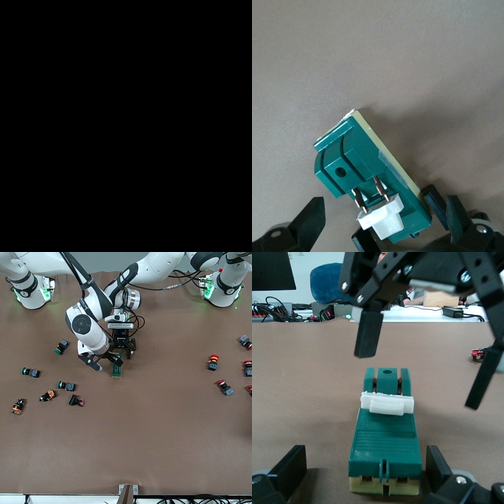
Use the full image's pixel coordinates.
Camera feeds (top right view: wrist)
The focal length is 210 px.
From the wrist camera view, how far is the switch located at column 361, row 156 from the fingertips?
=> 0.040 m
